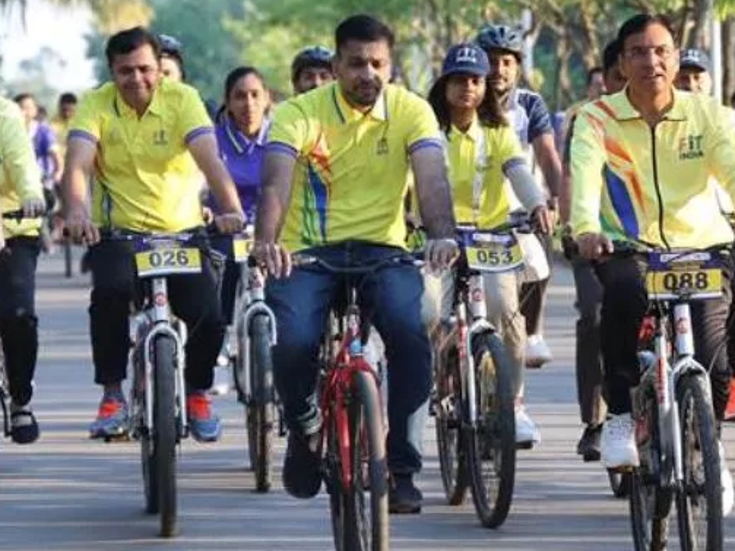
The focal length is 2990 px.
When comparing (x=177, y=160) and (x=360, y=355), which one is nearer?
(x=360, y=355)

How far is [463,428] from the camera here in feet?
38.1

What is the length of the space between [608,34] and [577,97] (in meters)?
10.5

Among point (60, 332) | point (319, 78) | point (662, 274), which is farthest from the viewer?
point (60, 332)

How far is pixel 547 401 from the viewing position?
54.6 ft

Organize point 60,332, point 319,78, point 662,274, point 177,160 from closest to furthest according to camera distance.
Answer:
point 662,274
point 177,160
point 319,78
point 60,332

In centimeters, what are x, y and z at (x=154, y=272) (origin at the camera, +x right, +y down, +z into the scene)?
(-81, -1, 1150)

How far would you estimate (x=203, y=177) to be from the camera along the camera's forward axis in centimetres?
1258

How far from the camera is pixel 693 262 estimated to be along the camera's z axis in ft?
31.9

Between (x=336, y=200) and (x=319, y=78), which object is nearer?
(x=336, y=200)

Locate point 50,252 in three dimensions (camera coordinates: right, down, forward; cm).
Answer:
(-424, -32, 4038)

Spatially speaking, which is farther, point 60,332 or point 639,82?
point 60,332

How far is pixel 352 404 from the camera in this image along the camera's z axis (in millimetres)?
9653

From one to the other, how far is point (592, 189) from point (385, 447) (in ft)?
3.62

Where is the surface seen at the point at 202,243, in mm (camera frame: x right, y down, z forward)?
(-636, -125, 11602)

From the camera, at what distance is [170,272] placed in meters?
11.5

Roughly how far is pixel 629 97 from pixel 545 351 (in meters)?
3.92

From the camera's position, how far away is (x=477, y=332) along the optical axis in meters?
11.5

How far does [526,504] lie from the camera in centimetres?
1193

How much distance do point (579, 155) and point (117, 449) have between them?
502cm

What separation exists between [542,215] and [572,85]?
5666cm

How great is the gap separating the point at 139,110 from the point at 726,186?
122 inches

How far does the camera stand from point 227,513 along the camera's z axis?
39.0ft
